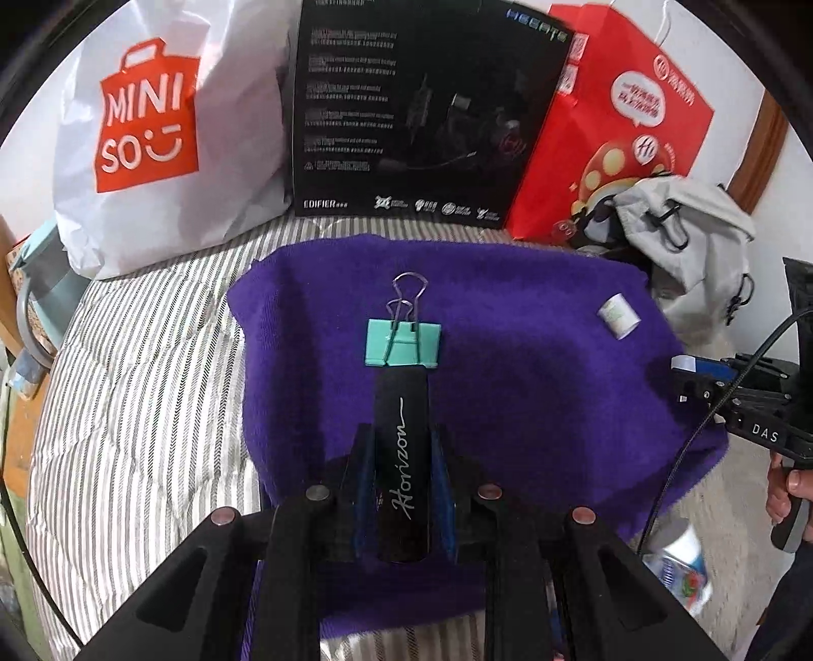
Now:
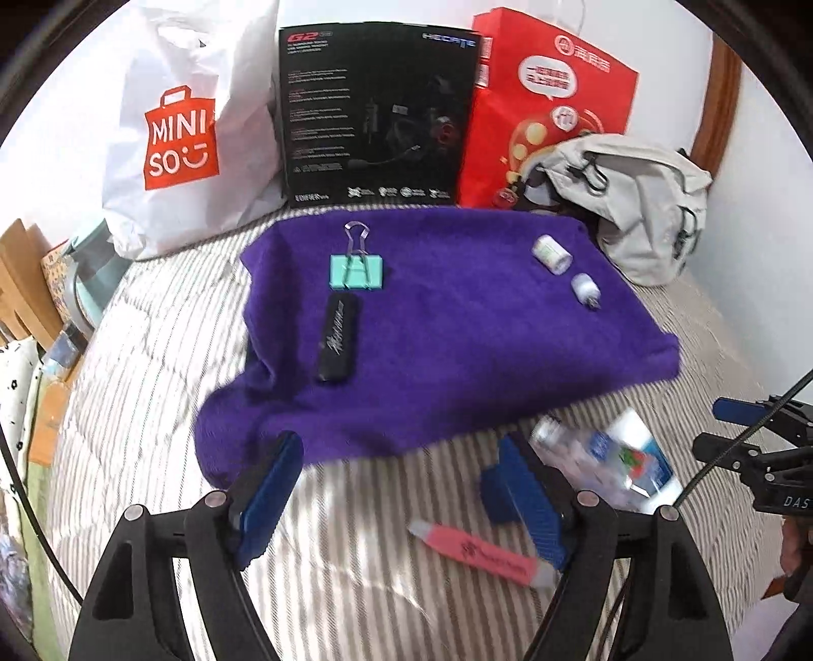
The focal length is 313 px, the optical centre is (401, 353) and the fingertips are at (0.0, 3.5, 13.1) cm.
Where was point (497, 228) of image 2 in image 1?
[559, 275]
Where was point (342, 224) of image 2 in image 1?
[375, 260]
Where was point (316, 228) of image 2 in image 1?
[340, 265]
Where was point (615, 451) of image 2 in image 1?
[678, 582]
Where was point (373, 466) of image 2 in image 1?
[410, 634]
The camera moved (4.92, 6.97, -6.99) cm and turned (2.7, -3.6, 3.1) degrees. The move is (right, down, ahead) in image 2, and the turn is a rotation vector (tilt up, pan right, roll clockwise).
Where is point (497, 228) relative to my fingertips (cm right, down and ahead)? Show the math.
Same point in image 1: (559, 275)
Lens distortion: too large to triangulate
Estimated depth ≈ 30.2 cm
Right of the camera ≈ 10.1 cm
Down from the camera ≈ -13.2 cm
From the fingertips = (right, down, depth) - fingertips = (10.1, -13.2, 30.2) - (0.0, 3.5, 13.1) = (10.1, -16.7, 17.1) cm
Would the fingertips close on that exact spot? no
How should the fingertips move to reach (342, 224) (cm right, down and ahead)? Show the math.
Same point in image 1: (375, 260)
Lens distortion: too large to triangulate
Estimated depth ≈ 27.1 cm
Right of the camera ≈ -5.5 cm
Down from the camera ≈ -12.0 cm
From the fingertips = (right, down, depth) - fingertips = (-5.5, -12.0, 27.1) - (0.0, 3.5, 13.1) = (-5.5, -15.5, 14.0) cm
Would the fingertips close on that exact spot? no
